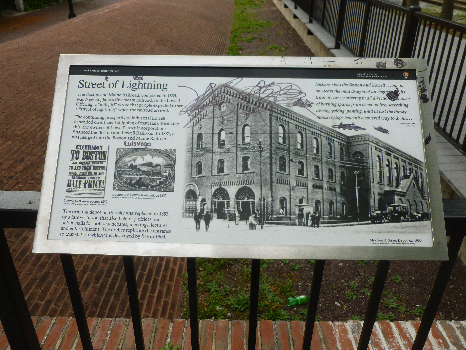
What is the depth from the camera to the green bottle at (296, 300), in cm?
355.8
